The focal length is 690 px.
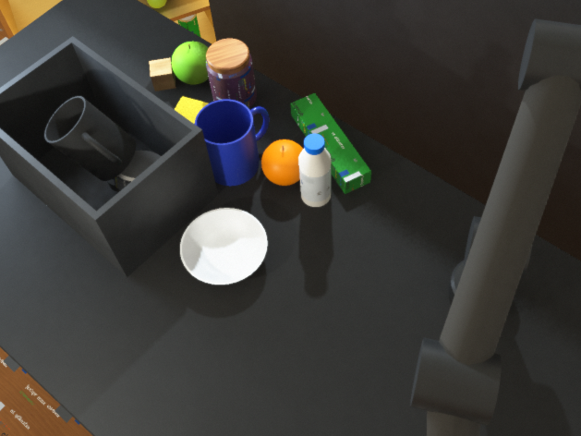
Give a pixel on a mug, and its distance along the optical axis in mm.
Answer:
(226, 128), 1164 mm

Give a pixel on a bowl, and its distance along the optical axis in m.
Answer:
[223,246], 1.088 m

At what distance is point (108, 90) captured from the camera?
3.741 ft

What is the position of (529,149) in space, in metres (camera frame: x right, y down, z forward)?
(0.224, -0.064, 0.651)

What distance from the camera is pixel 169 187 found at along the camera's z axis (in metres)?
1.020

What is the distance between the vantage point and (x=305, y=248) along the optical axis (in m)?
1.083

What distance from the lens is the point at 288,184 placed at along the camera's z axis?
1.121m

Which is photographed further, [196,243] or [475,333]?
[196,243]

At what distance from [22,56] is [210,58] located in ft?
1.399

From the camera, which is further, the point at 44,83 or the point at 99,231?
the point at 44,83

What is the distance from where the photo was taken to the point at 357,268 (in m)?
1.061

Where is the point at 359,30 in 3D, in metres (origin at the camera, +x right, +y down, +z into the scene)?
(0.149, -0.402, 1.491)

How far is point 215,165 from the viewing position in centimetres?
111.1

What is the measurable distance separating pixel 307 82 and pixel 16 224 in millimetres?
878

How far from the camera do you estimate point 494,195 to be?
66.7 cm

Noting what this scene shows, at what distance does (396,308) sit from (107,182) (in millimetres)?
514

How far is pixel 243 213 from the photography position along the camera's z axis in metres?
1.088

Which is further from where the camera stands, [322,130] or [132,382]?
[322,130]

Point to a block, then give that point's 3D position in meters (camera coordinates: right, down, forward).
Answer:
(162,74), at (-0.229, -0.257, 1.240)

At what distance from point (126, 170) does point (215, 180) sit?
149 mm
